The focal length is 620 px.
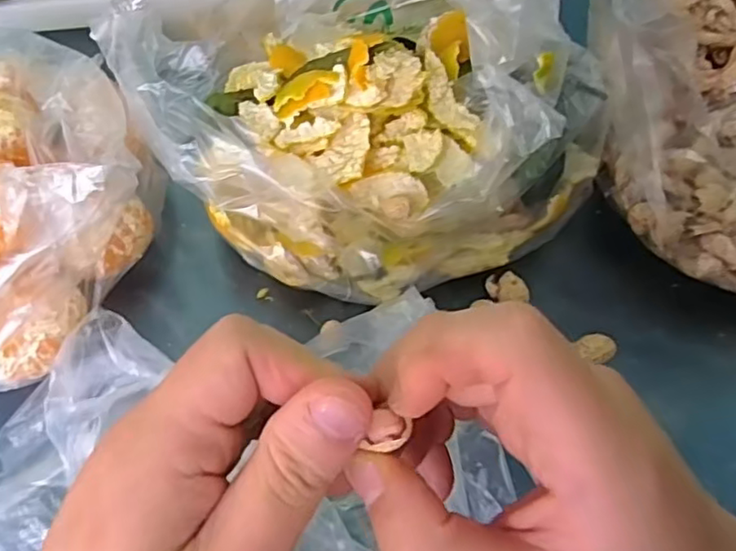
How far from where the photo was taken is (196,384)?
0.164 metres

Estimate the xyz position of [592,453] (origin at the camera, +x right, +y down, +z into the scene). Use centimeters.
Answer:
(5.2, 4.1, 16.3)

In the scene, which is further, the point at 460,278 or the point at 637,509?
the point at 460,278

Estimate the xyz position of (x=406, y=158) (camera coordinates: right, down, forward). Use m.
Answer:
(0.018, -0.060, 0.316)

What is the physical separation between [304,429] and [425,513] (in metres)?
0.038

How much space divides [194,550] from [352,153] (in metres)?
0.206

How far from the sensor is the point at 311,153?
321 millimetres

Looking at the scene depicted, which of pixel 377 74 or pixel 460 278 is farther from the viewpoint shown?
pixel 460 278

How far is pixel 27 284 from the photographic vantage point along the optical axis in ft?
0.890

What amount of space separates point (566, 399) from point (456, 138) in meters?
0.190

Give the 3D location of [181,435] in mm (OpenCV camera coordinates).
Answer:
(-49, 41, 161)

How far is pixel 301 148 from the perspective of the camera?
0.321 meters

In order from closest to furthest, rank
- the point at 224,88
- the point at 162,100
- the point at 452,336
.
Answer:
the point at 452,336, the point at 162,100, the point at 224,88

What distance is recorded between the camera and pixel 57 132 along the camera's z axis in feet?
0.979

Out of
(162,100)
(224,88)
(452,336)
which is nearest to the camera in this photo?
(452,336)

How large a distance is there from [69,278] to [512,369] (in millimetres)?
232

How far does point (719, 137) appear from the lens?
0.353 m

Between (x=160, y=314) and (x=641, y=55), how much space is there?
0.296 m

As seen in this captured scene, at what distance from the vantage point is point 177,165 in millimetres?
300

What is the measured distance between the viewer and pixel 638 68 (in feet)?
1.069

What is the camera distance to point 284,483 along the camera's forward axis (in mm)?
163

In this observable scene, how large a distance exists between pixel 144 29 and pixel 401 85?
0.472 ft
